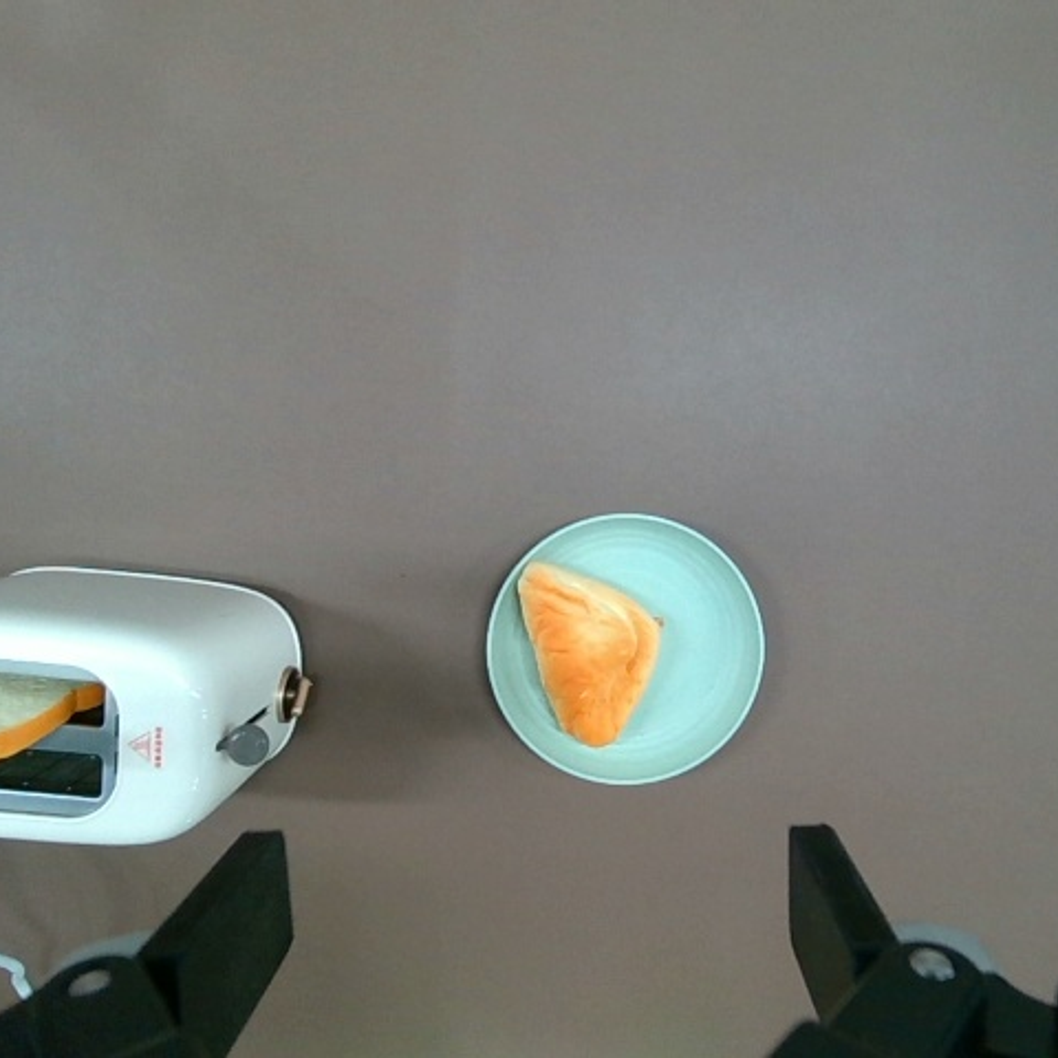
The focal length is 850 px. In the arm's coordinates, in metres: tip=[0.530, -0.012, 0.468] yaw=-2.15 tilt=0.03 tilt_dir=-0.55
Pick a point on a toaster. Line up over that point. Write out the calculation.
Toaster: pixel (197, 660)
Spot straight below the gripper: (591, 541)
Gap right in the image ≈ -0.227 m
Gap up in the image ≈ -0.049 m
Image right, in the arm's axes = (cos(yaw), sin(yaw)) = (cos(-2.15), sin(-2.15)) = (-0.547, -0.837)
Image up, in the arm's axes = (-sin(yaw), cos(yaw)) = (0.837, -0.547)
Move = gap right × image right + gap up × image up = -0.227 × (-0.547, -0.837) + (-0.049) × (0.837, -0.547) = (0.083, 0.217) m
New position = tip + move = (0.530, -0.012) + (0.083, 0.217) = (0.613, 0.205) m
Length of the move = √(0.083² + 0.217²) = 0.232 m
Lined up before the move (within 0.02 m)? 0.232 ≥ 0.02, so no
